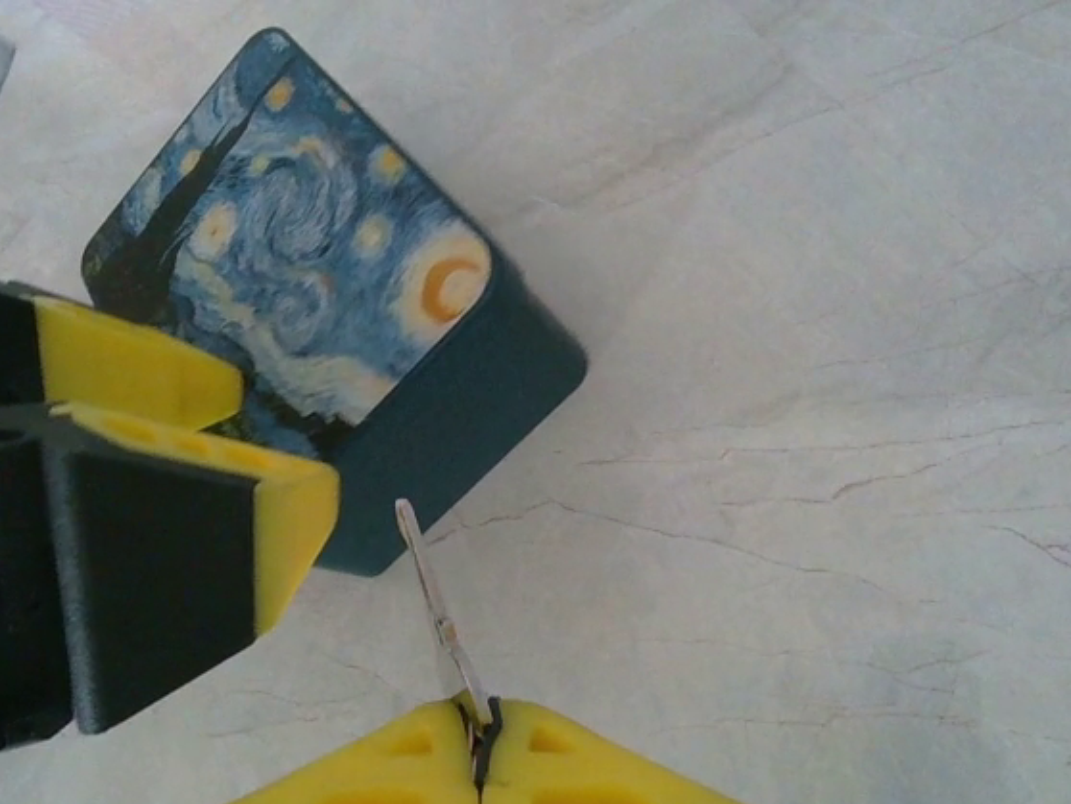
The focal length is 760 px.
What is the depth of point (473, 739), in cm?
8.0
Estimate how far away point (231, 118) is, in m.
0.280
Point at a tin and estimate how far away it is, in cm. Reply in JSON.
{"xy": [323, 290], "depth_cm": 23.8}
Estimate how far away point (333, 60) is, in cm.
38.3
